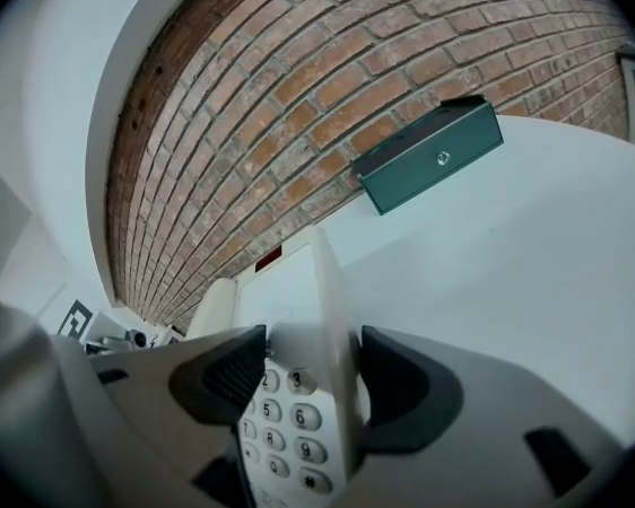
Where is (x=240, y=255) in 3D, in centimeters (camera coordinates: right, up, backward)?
(-26.6, -0.7, -55.5)

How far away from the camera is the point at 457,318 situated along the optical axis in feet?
0.368

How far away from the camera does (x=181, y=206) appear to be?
45.5 cm

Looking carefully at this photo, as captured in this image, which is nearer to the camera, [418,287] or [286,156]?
[418,287]

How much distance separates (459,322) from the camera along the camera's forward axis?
0.358 ft

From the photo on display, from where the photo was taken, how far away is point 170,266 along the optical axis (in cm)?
66.7

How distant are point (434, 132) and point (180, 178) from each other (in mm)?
617

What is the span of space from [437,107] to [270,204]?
44.7cm

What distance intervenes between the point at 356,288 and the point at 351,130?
0.312m

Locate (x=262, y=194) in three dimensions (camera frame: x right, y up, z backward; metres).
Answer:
(-0.141, 0.153, -0.412)

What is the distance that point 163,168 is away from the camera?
0.378m

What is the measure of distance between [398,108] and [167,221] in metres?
0.780

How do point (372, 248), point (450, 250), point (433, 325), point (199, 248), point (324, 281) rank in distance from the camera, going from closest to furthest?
point (324, 281) → point (433, 325) → point (450, 250) → point (372, 248) → point (199, 248)

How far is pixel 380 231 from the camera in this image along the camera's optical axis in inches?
9.80

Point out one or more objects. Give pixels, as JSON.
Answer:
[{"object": "keypad", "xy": [281, 417]}]

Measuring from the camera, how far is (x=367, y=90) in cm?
24.8

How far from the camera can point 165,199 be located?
17.46 inches

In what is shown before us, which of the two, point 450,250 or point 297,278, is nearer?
point 297,278
